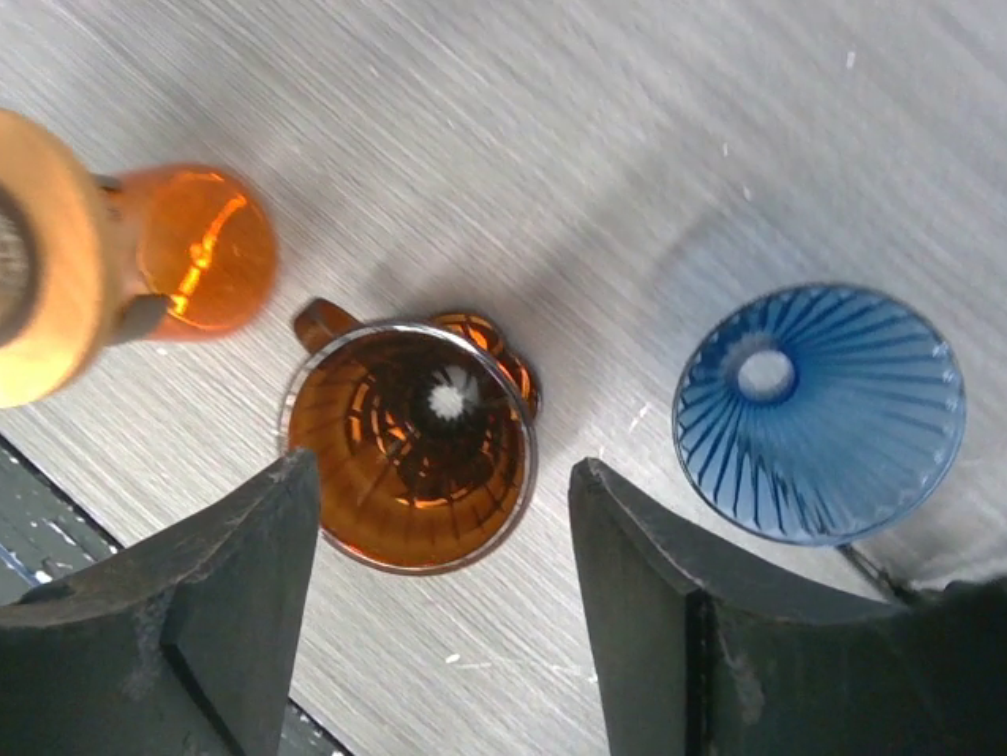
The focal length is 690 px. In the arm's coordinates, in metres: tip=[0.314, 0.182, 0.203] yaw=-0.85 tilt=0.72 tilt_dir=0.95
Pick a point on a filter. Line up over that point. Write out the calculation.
Filter: pixel (821, 404)
Spot straight below the gripper: (503, 381)
Gap right in the image ≈ 0.129 m
Gap up in the image ≈ -0.015 m
Image right, in the arm's axes = (cos(yaw), sin(yaw)) = (cos(-0.85), sin(-0.85)) = (0.660, -0.751)
Image up, in the arm's axes = (-sin(yaw), cos(yaw)) = (0.751, 0.660)
Move = gap right × image right + gap up × image up = 0.129 × (0.660, -0.751) + (-0.015) × (0.751, 0.660) = (0.074, -0.107) m
New position = tip + move = (0.314, 0.182) + (0.074, -0.107) = (0.388, 0.075) m
Length of the move = √(0.074² + (-0.107)²) = 0.130 m
Already lined up (within 0.02 m)? 0.130 ≥ 0.02, so no
